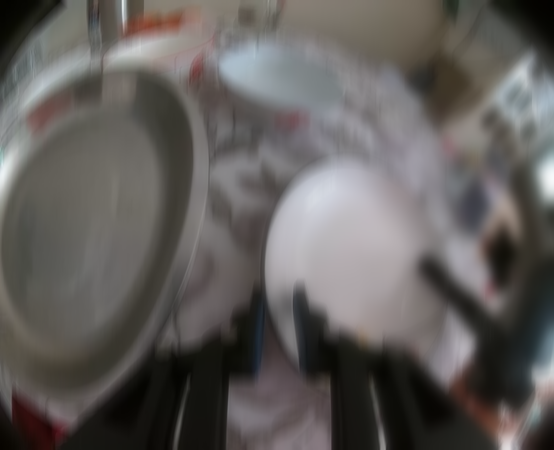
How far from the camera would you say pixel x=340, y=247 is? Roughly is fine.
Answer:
16 cm.
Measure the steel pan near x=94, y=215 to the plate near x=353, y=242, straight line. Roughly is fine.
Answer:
20 cm.
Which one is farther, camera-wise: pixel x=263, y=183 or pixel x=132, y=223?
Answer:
Pixel x=263, y=183.
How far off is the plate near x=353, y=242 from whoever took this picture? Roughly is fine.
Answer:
16 cm.
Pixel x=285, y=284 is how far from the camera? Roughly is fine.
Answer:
13 cm.
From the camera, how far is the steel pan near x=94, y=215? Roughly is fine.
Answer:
12 cm.
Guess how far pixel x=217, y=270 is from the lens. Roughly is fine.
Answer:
13 cm.
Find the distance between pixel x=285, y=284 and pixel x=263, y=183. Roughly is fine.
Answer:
8 cm.
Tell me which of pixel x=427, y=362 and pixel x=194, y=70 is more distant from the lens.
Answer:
Pixel x=427, y=362.
